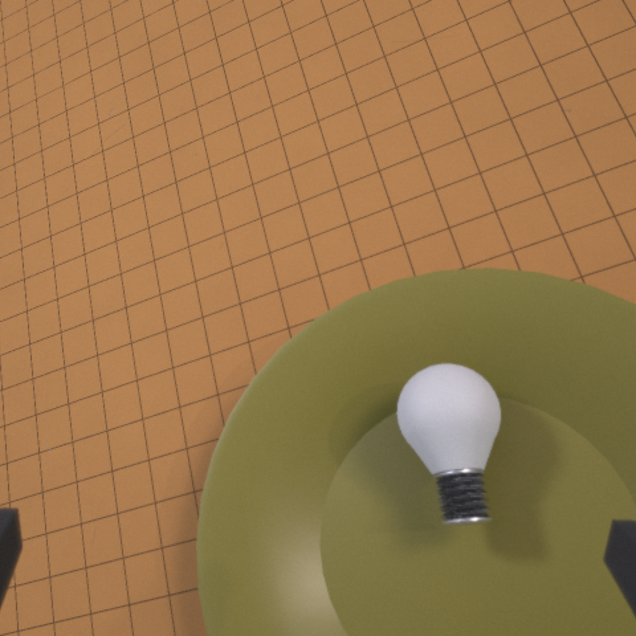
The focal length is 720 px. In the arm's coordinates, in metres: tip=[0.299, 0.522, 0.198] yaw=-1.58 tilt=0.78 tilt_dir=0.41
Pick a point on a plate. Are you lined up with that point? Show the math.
Plate: at (366, 504)
Going straight down, the gripper lands at: (420, 553)
Offset right in the picture ≈ -0.013 m
Offset up in the picture ≈ 0.012 m
Picture right, in the arm's axes = (cos(yaw), sin(yaw)) = (cos(-1.58), sin(-1.58)) = (-0.009, -1.000)
Picture up, in the arm's axes = (-sin(yaw), cos(yaw)) = (1.000, -0.009)
Move = offset right × picture right + offset up × picture up = -0.013 × (-0.009, -1.000) + 0.012 × (1.000, -0.009) = (0.012, 0.013) m
Goal = tip + move = (0.299, 0.522) + (0.012, 0.013) = (0.311, 0.535) m
Length of the move = √(0.012² + 0.013²) = 0.018 m
Lined up (within 0.02 m)? 0.018 < 0.02, so yes
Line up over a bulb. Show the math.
Bulb: at (452, 435)
Going straight down, the gripper lands at: (420, 553)
Offset right in the picture ≈ 0.013 m
Offset up in the picture ≈ 0.025 m
Picture right, in the arm's axes = (cos(yaw), sin(yaw)) = (cos(-1.58), sin(-1.58)) = (-0.009, -1.000)
Picture up, in the arm's axes = (-sin(yaw), cos(yaw)) = (1.000, -0.009)
Move = offset right × picture right + offset up × picture up = 0.013 × (-0.009, -1.000) + 0.025 × (1.000, -0.009) = (0.025, -0.013) m
Goal = tip + move = (0.299, 0.522) + (0.025, -0.013) = (0.324, 0.509) m
Length of the move = √(0.025² + (-0.013)²) = 0.028 m
Already lined up (within 0.02 m)? 0.028 ≥ 0.02, so no
